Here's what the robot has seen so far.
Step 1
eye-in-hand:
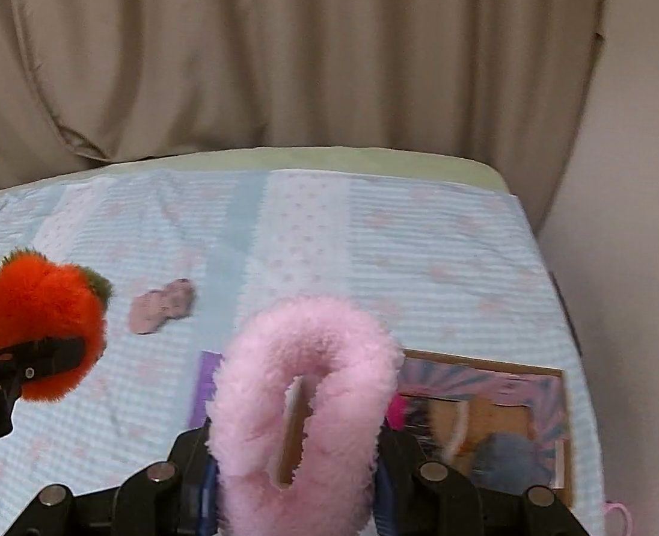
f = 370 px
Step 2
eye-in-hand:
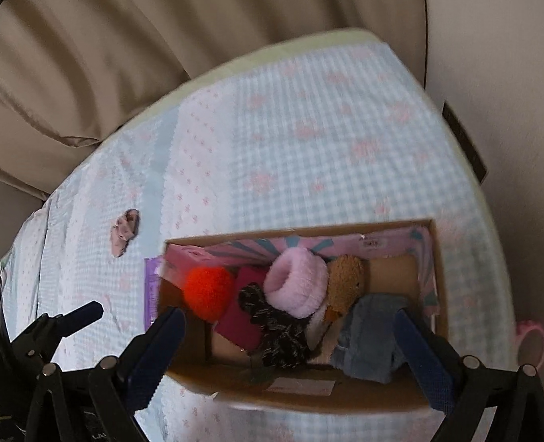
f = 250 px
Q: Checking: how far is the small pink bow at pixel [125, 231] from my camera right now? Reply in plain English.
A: Looks like 45.1cm.
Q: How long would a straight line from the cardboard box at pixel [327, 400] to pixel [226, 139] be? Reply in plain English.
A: It's about 43.7cm.
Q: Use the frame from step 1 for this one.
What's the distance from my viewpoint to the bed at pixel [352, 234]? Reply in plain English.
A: Maybe 63.3cm.
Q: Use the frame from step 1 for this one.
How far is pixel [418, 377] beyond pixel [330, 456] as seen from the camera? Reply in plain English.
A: About 31.9cm further away.
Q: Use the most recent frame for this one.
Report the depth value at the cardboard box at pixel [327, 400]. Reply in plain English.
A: Somewhere near 16.6cm.
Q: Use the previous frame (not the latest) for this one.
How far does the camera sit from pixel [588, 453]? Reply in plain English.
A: Roughly 35.6cm from the viewpoint.
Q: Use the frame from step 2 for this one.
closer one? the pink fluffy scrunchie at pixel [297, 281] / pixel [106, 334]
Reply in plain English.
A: Pretty sure it's the pink fluffy scrunchie at pixel [297, 281].
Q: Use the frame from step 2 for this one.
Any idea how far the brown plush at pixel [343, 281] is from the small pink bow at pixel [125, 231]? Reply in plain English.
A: Straight line: 43.6cm.
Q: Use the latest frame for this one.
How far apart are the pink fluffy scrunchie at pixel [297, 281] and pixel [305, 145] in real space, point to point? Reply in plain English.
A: About 22.7cm, straight-line.
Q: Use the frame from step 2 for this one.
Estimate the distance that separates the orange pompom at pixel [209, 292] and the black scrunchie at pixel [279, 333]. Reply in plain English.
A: Just about 9.7cm.
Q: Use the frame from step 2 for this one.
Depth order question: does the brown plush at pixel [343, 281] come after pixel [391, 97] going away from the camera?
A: No.
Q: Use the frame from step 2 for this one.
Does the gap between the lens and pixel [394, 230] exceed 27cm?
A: No.
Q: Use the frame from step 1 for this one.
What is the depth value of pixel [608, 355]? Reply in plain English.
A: 55.6cm, roughly.
